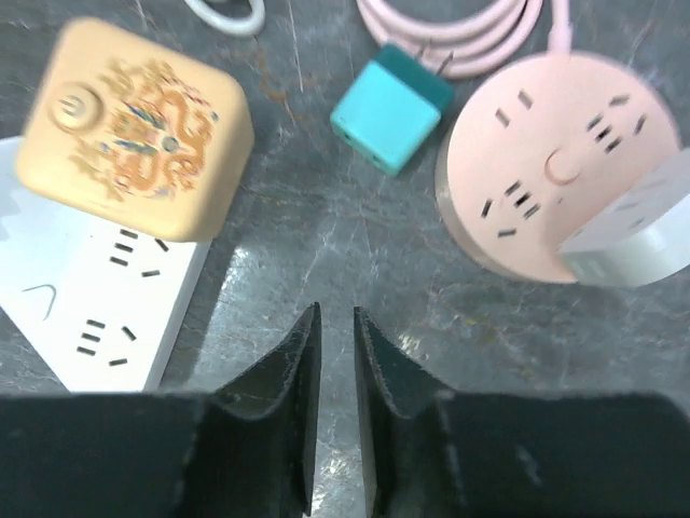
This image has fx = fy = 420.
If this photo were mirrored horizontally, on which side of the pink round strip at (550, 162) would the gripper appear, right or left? Right.
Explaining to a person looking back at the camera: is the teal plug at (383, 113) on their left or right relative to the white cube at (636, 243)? Right.
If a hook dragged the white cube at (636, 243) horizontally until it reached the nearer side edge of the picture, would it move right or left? Right.
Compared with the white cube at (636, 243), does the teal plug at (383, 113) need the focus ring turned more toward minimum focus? No.
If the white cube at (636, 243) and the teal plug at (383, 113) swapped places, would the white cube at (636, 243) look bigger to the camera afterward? No.
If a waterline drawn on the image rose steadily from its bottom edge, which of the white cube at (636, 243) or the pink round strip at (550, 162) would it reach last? The pink round strip.
